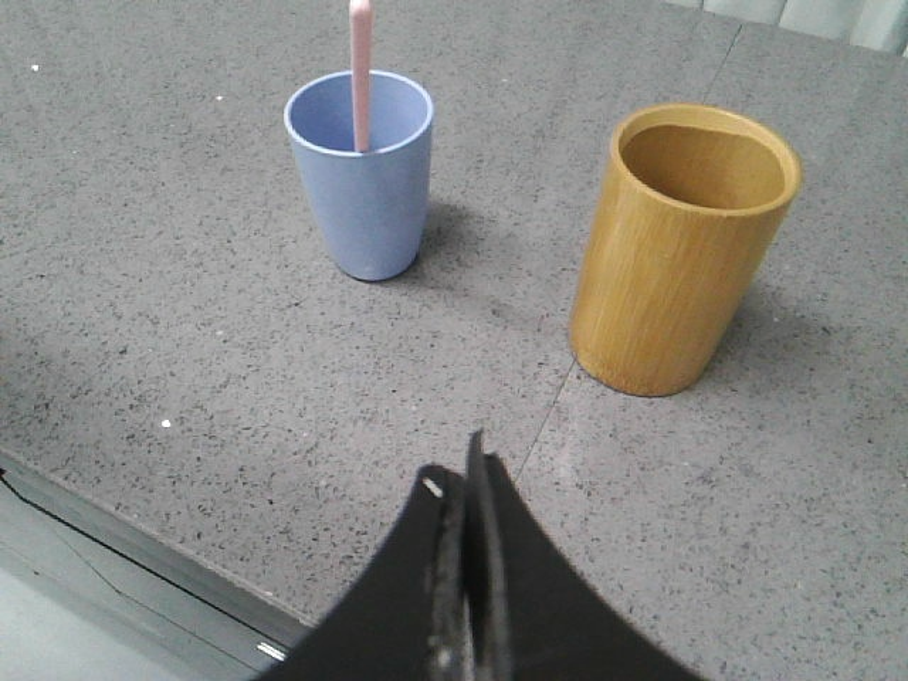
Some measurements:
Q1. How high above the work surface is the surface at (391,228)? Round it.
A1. Approx. 5cm

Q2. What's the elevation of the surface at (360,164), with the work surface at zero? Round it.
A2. Approx. 10cm

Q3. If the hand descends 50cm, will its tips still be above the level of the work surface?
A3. No

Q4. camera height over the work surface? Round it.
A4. Approx. 32cm

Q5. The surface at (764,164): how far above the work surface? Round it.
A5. Approx. 12cm

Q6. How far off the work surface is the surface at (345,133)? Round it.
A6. Approx. 7cm

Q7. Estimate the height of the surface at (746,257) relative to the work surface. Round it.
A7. Approx. 10cm

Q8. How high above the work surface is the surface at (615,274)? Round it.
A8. Approx. 8cm

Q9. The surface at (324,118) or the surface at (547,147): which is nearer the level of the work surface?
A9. The surface at (547,147)

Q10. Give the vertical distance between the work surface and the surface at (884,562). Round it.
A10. Approx. 0cm

